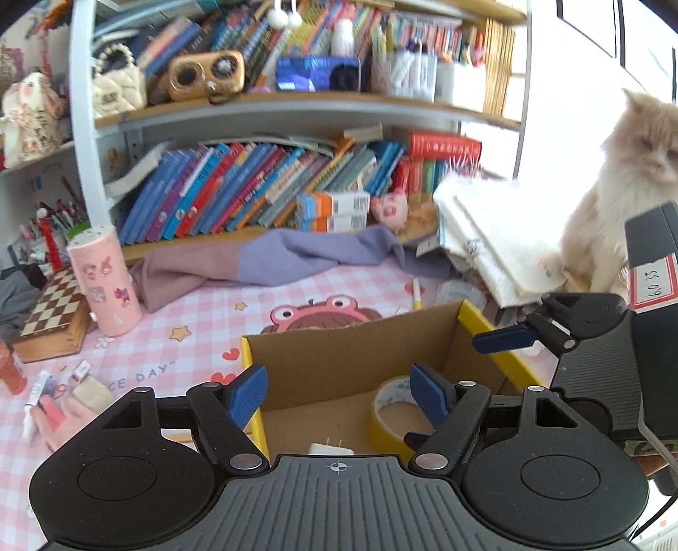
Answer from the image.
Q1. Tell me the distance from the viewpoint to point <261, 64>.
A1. It's about 481 mm away.

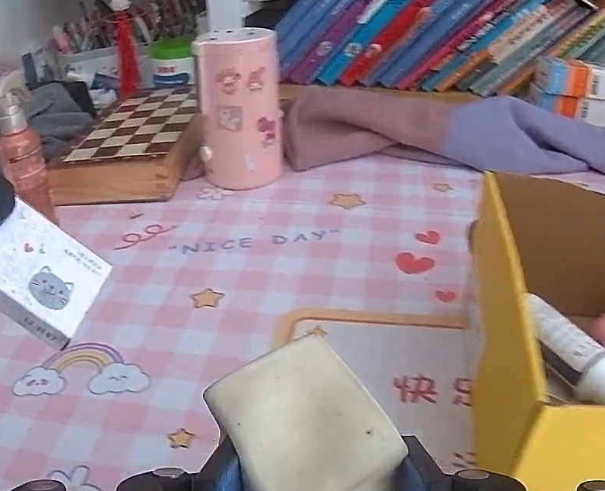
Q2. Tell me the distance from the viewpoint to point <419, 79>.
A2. It's about 785 mm away.

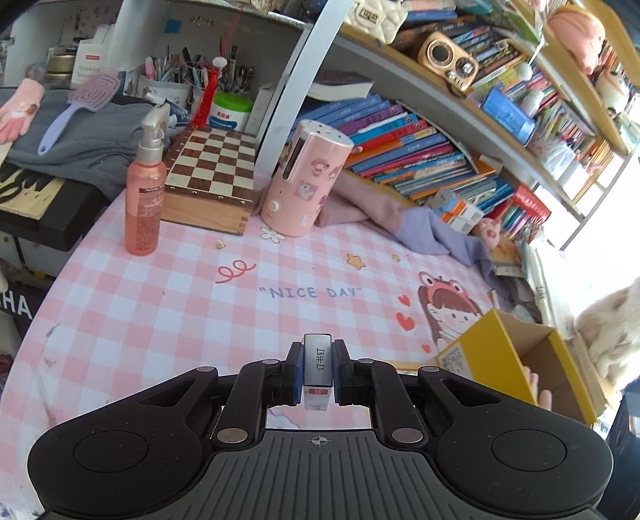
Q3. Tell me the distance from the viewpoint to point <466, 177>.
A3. It's about 674 mm away.

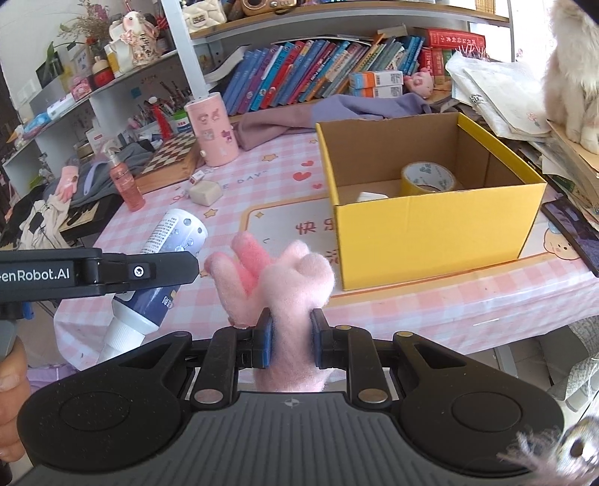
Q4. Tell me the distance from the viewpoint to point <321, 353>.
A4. It's about 94 mm away.

